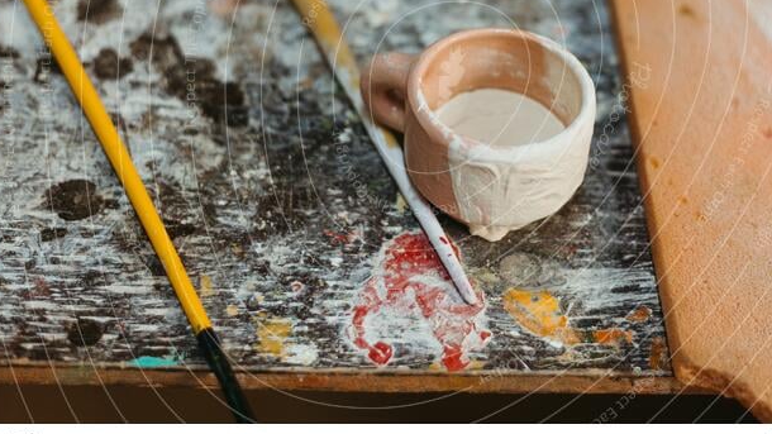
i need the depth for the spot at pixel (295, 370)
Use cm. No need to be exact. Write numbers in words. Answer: Forty centimetres.
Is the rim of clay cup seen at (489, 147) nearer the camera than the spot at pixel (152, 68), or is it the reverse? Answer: The rim of clay cup seen at (489, 147).
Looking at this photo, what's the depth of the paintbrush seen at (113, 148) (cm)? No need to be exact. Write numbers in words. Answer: Forty-four centimetres.
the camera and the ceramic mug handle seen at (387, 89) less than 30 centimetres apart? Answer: No.
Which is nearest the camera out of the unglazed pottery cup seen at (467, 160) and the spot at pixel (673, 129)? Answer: The unglazed pottery cup seen at (467, 160).
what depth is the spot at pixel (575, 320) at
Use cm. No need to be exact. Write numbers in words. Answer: Forty-one centimetres.
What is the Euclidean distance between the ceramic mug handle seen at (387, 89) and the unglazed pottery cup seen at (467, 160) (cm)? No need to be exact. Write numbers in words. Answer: Five centimetres.
